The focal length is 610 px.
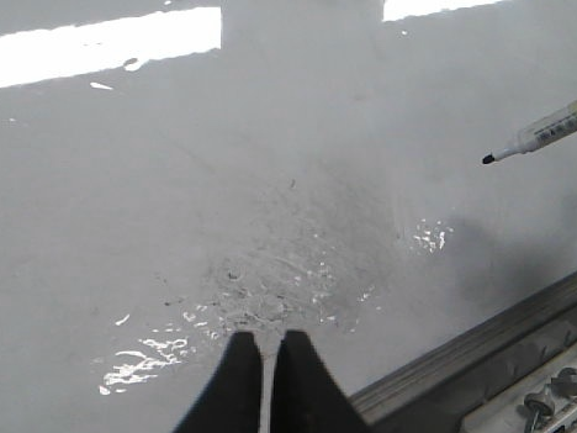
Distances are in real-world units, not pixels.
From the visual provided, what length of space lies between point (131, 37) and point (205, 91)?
4.9 cm

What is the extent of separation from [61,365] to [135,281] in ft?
0.165

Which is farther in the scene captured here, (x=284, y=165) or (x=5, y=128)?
(x=284, y=165)

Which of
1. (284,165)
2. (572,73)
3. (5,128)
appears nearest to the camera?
(5,128)

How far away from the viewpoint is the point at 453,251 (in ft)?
1.323

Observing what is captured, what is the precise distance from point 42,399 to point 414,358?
0.207m

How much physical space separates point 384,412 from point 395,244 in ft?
0.328

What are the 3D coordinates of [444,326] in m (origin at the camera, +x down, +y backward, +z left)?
(0.068, -0.382, -0.096)

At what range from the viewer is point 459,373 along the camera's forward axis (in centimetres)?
37.3

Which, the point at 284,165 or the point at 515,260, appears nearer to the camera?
the point at 284,165

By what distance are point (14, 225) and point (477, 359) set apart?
277mm

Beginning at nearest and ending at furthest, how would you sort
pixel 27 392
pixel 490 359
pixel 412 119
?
pixel 27 392
pixel 490 359
pixel 412 119

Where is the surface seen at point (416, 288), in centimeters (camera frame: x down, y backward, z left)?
(4.4, -38.0, -7.9)

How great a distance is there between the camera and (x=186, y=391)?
0.969ft

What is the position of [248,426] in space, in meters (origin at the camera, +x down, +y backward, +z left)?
(0.028, -0.081, 0.005)

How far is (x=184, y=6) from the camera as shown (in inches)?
13.75

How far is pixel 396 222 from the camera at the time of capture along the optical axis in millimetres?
387

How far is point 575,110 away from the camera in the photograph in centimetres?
34.0

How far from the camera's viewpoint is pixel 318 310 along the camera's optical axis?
1.124ft

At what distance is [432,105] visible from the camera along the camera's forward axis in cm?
43.0

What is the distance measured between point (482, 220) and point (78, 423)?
288 mm

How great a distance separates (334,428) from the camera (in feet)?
0.263

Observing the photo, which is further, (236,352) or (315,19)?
(315,19)
